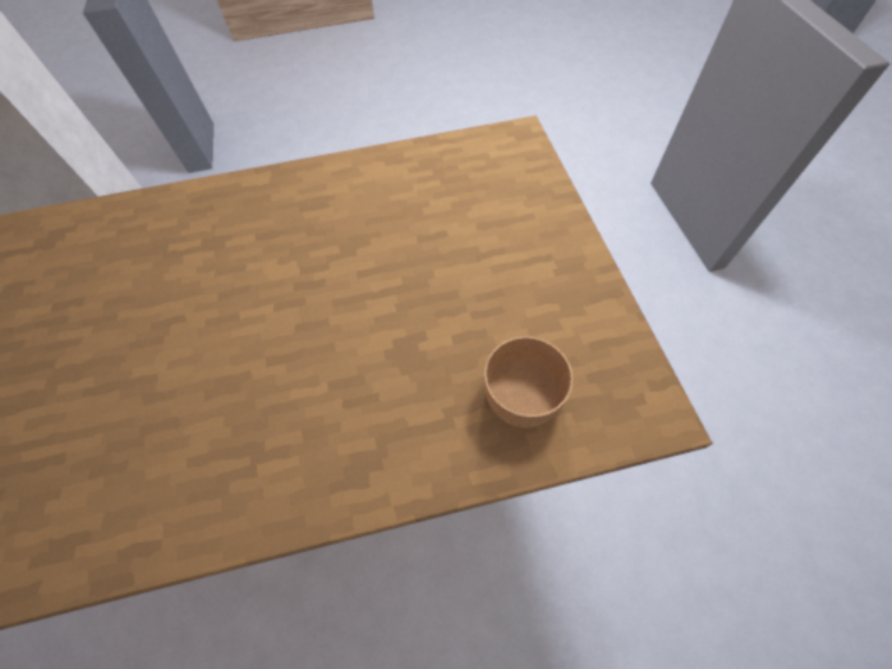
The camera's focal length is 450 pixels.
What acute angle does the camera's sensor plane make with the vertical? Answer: approx. 60°
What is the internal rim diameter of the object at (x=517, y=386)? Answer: approx. 12.8 cm
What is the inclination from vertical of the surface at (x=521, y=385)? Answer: approx. 90°
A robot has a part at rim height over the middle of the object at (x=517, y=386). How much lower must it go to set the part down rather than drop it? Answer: approx. 7.0 cm
